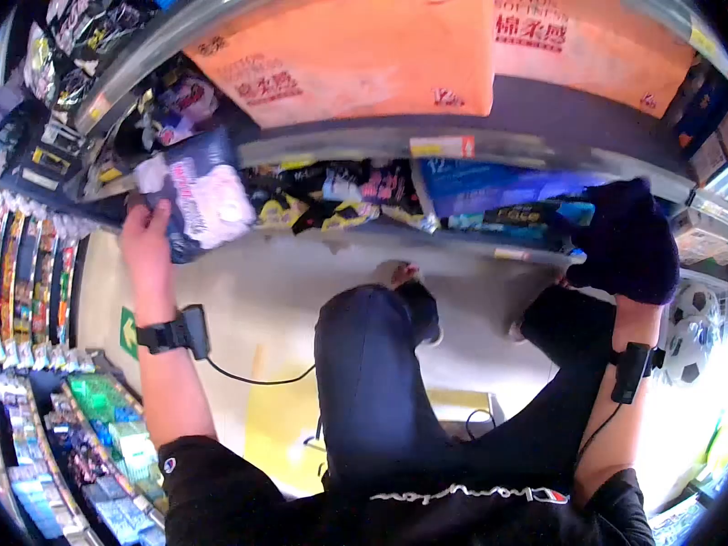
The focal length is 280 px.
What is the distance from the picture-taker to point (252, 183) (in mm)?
641

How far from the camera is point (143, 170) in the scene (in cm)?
26.1

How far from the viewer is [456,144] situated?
0.349 metres

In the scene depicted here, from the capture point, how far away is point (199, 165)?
0.959 ft

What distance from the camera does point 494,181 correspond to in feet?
1.280

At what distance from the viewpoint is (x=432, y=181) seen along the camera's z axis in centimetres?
41.4

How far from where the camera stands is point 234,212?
334mm

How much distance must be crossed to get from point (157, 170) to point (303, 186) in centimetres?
39.4

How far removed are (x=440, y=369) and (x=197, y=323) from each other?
790 mm

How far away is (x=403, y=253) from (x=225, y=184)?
62.7 centimetres

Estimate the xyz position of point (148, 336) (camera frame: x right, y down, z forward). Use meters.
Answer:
(-0.248, 0.077, 0.246)

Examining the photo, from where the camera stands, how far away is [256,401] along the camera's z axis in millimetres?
949

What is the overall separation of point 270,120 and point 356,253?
1.886 feet

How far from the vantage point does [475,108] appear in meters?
0.324

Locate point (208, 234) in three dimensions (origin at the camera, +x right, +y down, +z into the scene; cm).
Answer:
(-20.4, -5.0, 32.4)

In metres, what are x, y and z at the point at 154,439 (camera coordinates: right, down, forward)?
(-0.260, 0.214, 0.228)
